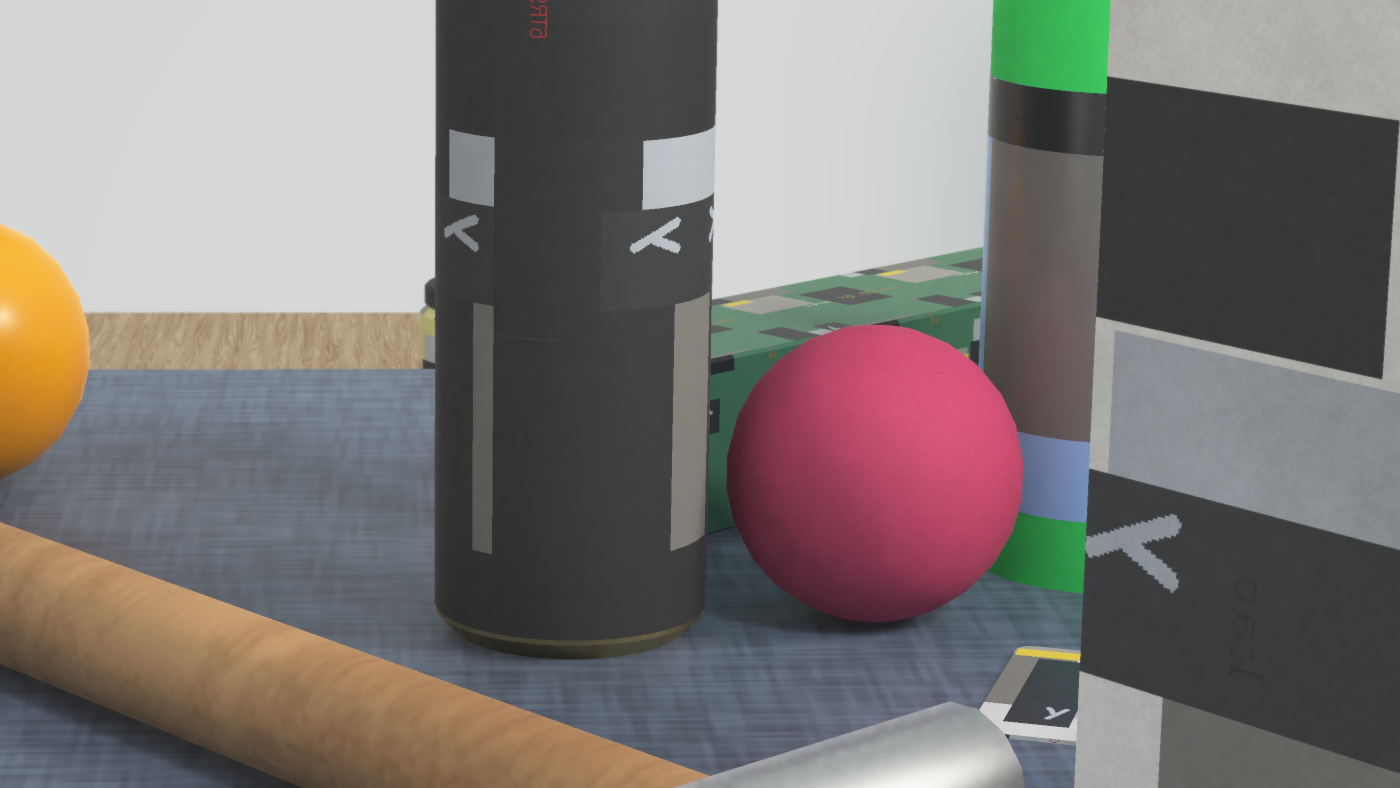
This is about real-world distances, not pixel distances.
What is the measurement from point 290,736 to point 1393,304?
237mm

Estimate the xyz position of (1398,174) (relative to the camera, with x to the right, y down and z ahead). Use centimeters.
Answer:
(7.8, -2.4, 38.1)

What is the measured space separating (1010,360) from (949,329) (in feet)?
0.29

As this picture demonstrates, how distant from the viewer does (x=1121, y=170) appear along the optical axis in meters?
0.41

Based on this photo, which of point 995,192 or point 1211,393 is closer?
point 1211,393

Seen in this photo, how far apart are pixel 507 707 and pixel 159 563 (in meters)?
0.19

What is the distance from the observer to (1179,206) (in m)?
0.41

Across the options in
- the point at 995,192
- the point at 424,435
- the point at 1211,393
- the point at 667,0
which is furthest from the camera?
the point at 424,435

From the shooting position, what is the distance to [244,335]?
4.96 meters

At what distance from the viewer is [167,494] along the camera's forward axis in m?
0.76

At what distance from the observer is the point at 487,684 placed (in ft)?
2.08

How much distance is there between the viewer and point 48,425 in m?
0.75

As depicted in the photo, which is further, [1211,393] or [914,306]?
[914,306]

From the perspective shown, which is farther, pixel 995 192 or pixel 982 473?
pixel 995 192

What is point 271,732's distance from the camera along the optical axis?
564mm

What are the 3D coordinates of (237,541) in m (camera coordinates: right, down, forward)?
(-0.098, 0.031, 0.727)

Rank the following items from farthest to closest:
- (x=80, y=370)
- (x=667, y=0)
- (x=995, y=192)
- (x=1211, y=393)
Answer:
(x=80, y=370), (x=995, y=192), (x=667, y=0), (x=1211, y=393)

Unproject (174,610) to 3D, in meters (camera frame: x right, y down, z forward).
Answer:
(-0.091, 0.037, 0.592)

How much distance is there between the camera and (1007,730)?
612 millimetres

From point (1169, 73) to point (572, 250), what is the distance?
23.8 cm

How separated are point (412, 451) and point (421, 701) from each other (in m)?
0.26

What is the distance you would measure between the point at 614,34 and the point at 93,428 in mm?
251

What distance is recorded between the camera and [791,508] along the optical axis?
65.3 cm
